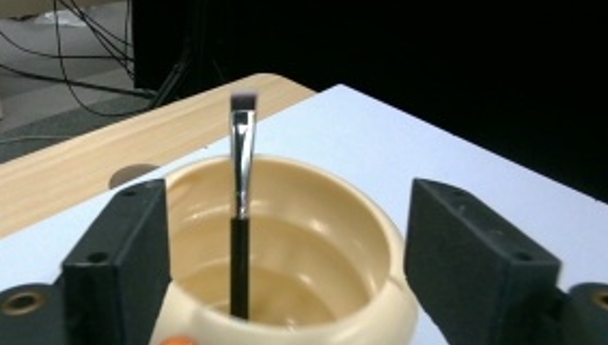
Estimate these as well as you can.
[request] How far is the surface at (x=59, y=74) from me, looking through this camera? Roughly is fine. Spell it out.
[reply] one hundred eighty-two centimetres
[request] What's the depth to the surface at (x=164, y=152)? Roughly is fine. Spell it out.
[reply] thirty-nine centimetres
[request] Is the surface at (x=145, y=201) more distant from the camera than 5.9 centimetres? (Y/N)
[reply] Y
